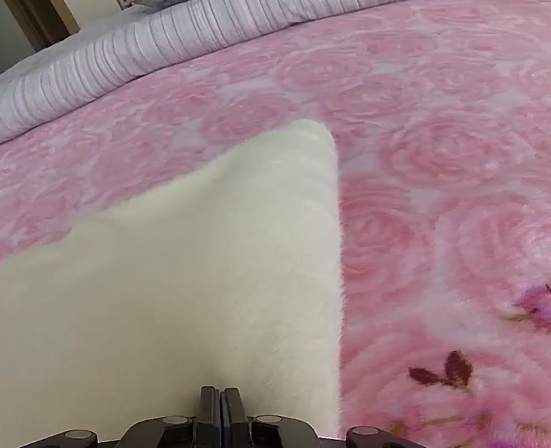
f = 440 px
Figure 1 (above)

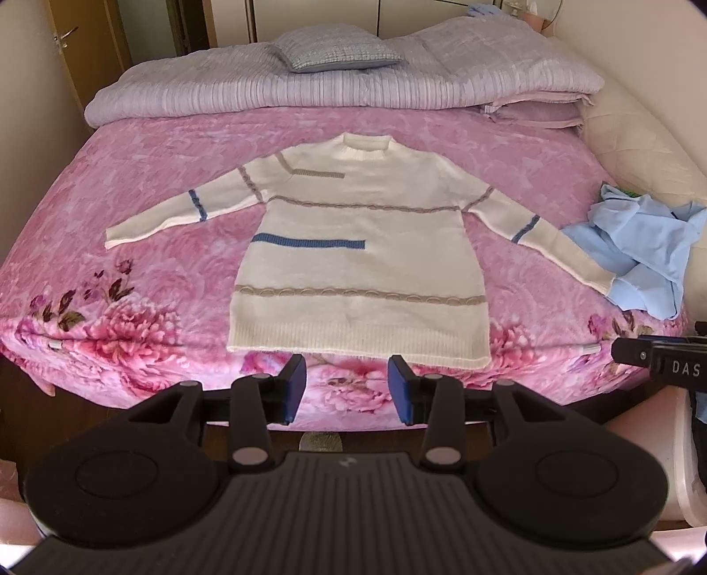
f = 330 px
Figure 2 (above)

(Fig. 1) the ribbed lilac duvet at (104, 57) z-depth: 29.2 in.
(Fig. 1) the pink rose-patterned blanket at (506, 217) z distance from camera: 10.1 in.
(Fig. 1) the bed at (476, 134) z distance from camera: 13.5 in.
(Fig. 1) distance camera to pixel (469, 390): 6.9 in.
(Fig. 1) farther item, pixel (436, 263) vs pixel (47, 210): Pixel (47, 210).
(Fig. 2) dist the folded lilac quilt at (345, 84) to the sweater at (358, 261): 25.9 in.
